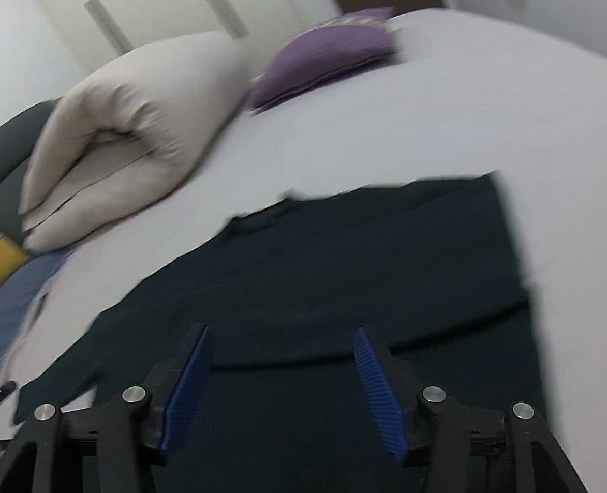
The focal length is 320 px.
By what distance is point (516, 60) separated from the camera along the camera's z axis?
0.39m

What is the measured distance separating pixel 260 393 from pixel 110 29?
2.45 metres

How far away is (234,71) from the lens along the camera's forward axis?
892mm

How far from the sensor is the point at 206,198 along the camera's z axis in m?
0.56

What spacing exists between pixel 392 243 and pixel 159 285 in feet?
1.05

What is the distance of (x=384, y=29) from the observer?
0.66m

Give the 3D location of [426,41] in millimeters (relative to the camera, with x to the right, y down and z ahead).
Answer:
(312, -502, 625)

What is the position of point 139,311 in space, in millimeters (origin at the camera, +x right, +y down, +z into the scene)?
(-228, 92, 397)

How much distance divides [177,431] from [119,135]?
806 millimetres

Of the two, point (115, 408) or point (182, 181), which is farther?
point (182, 181)

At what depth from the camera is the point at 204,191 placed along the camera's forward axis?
0.58 meters

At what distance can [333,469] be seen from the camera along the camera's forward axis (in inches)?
6.75

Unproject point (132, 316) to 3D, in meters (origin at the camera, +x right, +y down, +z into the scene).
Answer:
(-0.242, 0.100, 0.399)

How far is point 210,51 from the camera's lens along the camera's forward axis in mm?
817

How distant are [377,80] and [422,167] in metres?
0.34

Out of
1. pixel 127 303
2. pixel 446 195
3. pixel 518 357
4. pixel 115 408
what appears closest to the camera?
pixel 115 408

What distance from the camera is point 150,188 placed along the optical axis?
0.66 metres

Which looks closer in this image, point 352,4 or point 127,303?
point 127,303

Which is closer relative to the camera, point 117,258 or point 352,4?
point 117,258

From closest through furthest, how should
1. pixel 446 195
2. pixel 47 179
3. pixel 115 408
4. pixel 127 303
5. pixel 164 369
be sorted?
pixel 115 408 → pixel 164 369 → pixel 446 195 → pixel 127 303 → pixel 47 179

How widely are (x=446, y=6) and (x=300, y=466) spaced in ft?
8.96

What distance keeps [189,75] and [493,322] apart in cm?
79.4

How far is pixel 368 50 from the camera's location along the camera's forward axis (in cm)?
59.9
